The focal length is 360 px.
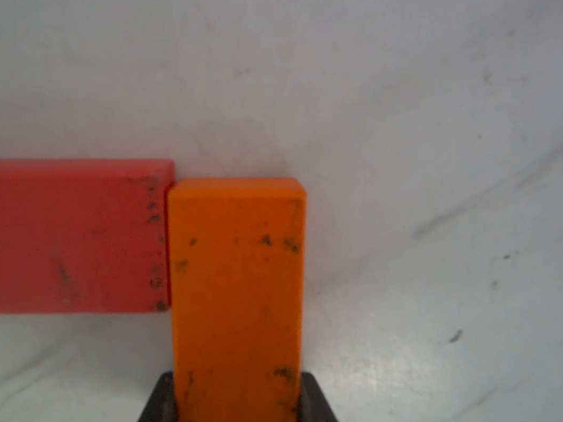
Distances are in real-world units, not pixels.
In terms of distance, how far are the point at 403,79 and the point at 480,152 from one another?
0.080 feet

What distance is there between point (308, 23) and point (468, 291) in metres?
0.073

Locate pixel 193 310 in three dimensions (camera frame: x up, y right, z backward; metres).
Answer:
(-0.019, -0.018, -0.073)

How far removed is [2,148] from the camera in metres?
0.072

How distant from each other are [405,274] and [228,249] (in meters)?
0.048

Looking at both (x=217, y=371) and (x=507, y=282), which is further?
(x=507, y=282)

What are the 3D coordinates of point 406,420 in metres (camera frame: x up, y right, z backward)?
(-0.054, 0.033, -0.109)

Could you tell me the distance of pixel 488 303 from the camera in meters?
0.101

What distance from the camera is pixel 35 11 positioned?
6.6cm

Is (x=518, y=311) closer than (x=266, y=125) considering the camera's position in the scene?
No

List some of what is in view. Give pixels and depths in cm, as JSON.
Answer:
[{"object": "red block", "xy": [19, 236], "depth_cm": 6.6}, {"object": "orange block", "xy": [235, 275], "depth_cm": 7.2}]

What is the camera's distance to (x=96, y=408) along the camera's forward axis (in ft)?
0.309

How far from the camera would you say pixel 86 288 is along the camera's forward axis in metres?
0.071

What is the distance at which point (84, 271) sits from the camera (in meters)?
0.070

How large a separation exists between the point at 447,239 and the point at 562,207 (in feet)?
0.090

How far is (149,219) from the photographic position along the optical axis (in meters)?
0.068

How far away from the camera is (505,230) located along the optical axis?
95 mm
